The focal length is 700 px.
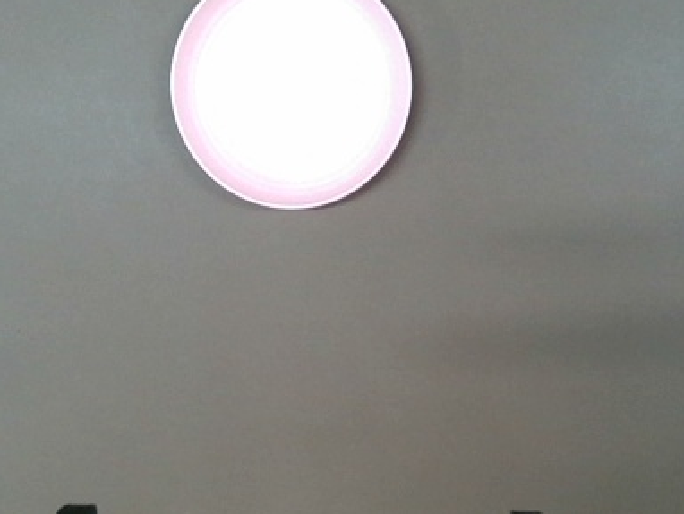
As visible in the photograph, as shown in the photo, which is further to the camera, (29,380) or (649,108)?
(29,380)

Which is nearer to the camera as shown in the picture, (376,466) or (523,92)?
(523,92)

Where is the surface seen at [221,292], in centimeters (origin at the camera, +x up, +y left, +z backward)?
(-3.3, 10.9, -62.9)

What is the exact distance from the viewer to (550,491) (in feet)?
2.108

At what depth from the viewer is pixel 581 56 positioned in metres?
0.588

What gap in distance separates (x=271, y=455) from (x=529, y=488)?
0.805 feet

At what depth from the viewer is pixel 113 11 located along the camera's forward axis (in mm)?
598

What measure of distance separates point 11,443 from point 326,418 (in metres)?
0.305

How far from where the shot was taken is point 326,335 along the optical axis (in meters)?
0.630

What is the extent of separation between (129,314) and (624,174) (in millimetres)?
457

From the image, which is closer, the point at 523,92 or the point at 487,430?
the point at 523,92

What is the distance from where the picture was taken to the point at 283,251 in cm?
62.1

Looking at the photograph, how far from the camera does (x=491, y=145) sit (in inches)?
23.66

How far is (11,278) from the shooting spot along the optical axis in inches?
25.00

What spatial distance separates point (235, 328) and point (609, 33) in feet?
1.350

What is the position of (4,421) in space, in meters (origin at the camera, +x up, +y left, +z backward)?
(-0.158, 0.322, -0.655)

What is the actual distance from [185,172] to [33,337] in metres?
0.212

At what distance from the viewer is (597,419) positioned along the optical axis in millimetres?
632

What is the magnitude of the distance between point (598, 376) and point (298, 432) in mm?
282

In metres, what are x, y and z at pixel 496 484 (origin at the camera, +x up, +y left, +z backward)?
(-0.215, -0.146, -0.644)

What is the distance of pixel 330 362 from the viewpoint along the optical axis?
634 millimetres
